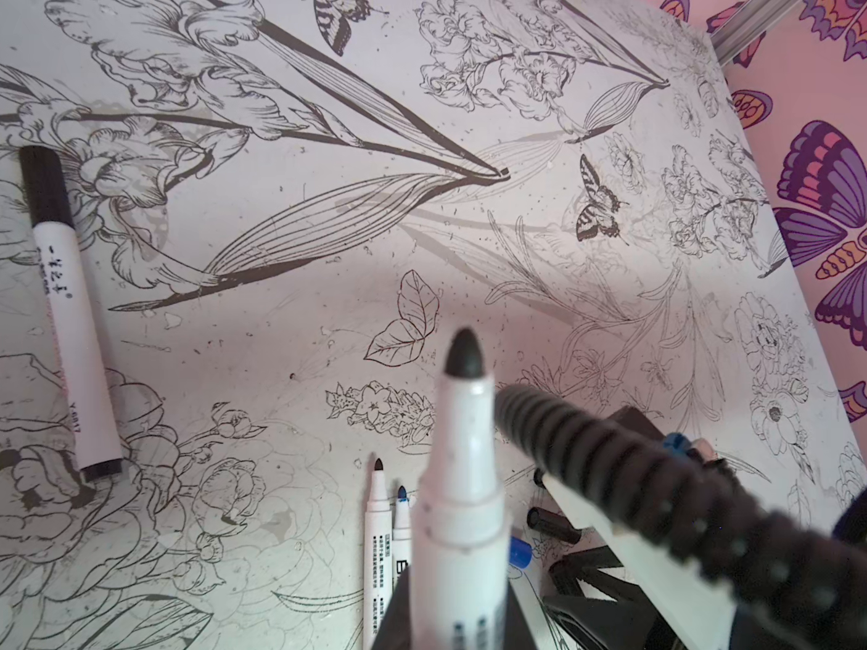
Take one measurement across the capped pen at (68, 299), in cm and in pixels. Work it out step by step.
True size ≈ 13.8 cm
Endpoints: (40, 146), (102, 477)
Apparent size = √((102 - 40)² + (477 - 146)²) = 337 px
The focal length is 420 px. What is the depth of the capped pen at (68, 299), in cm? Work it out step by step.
Depth = focal length · true size / apparent size = 420 · 13.8 / 337 = 17.2 cm
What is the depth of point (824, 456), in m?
0.46
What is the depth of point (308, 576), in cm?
19.8
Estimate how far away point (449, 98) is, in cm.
32.2
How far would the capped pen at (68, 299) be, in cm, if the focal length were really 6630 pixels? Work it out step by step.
Depth = focal length · true size / apparent size = 6630 · 13.8 / 337 = 271.5 cm
